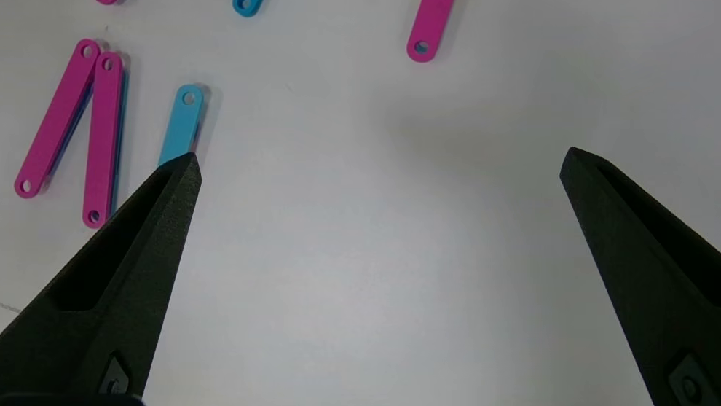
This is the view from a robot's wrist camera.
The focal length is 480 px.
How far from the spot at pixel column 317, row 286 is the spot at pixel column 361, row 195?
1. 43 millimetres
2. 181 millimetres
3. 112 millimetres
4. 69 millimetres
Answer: 4. 69 millimetres
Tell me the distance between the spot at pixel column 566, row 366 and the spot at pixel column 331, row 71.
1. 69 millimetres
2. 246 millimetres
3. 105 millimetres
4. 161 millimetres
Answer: 2. 246 millimetres
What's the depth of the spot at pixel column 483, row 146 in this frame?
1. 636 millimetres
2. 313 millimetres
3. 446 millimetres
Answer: 2. 313 millimetres
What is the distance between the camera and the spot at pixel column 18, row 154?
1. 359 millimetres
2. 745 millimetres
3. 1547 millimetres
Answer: 1. 359 millimetres
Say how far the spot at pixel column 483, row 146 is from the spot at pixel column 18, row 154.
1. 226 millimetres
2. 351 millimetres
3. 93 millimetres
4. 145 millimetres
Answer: 2. 351 millimetres
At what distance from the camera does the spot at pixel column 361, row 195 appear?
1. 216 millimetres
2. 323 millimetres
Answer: 2. 323 millimetres
